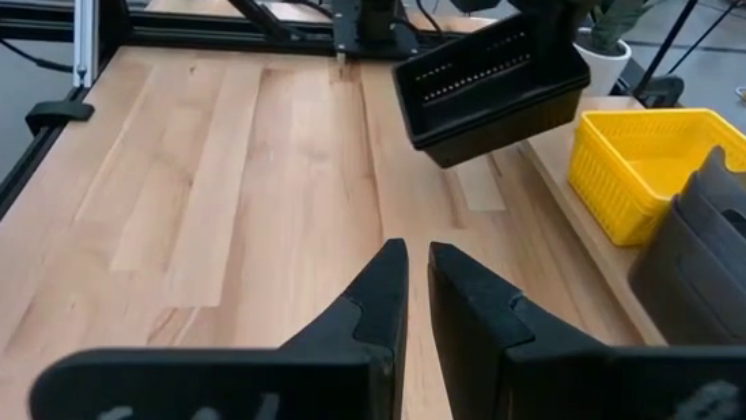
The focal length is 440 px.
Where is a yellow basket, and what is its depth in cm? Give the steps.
Position in the image: (642, 148)
Edge pixels: (579, 195), (724, 119)
Span in the image = √((724 - 579)² + (195 - 119)²) = 164 px
True span ≈ 15.9 cm
Depth = focal length · true span / span in the image = 440 · 15.9 / 164 = 42.7 cm
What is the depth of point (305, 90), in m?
0.584
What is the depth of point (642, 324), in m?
0.339
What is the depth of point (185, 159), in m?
0.461
